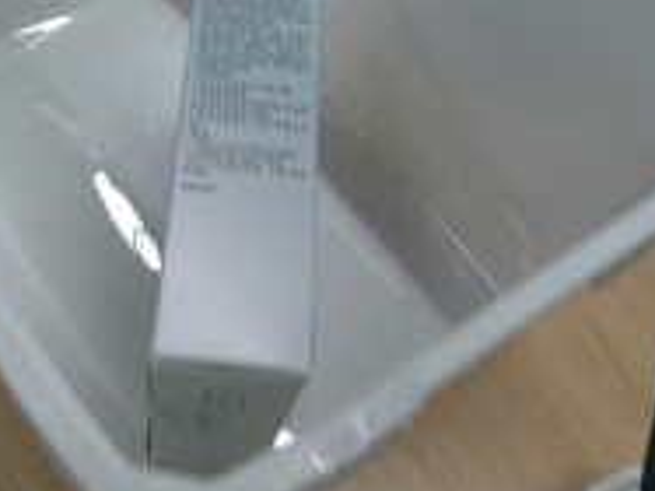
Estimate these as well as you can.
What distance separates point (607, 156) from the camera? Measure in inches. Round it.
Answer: Roughly 9 in.
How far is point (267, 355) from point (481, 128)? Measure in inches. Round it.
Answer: 5 in or so.
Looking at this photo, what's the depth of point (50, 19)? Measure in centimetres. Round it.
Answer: Close to 32 cm.
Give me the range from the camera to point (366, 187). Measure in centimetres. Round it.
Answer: Depth: 30 cm.
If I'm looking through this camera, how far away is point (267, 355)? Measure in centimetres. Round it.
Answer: Roughly 16 cm from the viewpoint.
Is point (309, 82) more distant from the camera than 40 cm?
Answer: no
